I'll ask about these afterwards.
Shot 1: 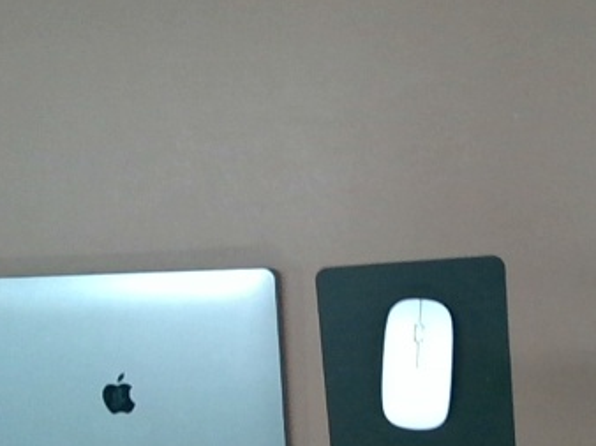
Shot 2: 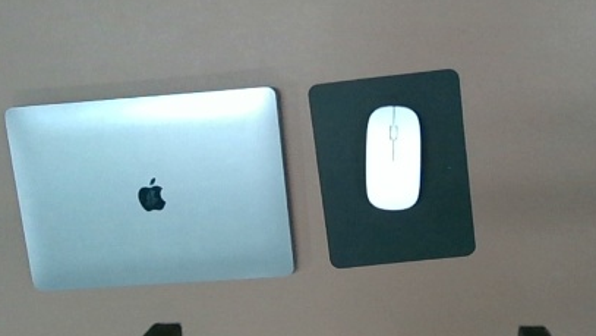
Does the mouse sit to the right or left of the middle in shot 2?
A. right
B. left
A
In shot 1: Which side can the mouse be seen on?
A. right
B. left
A
